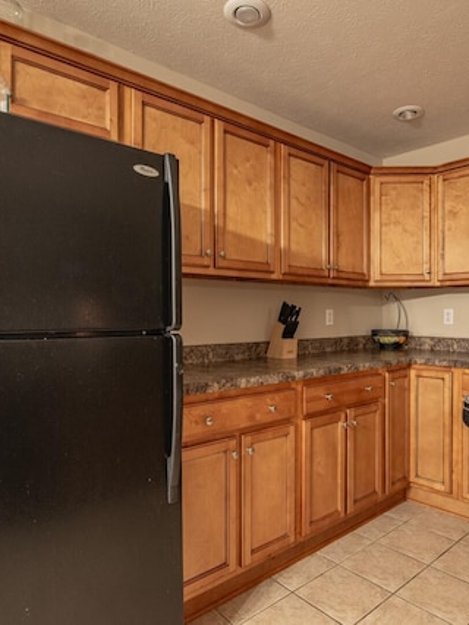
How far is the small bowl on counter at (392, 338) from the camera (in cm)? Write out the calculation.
Edges: (371, 335), (408, 336)
Real size ≈ 27.6 cm
Apparent size = √((408 - 371)² + (336 - 335)²) = 37 px
Focal length ≈ 440 px
Depth = focal length × real size / apparent size = 440 × 27.6 / 37 = 328.2 cm
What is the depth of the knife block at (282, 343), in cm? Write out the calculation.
Edges: (278, 322), (278, 359)
Real size ≈ 22.3 cm
Apparent size = 359 - 322 = 37 px
Depth = focal length × real size / apparent size = 440 × 22.3 / 37 = 265.2 cm
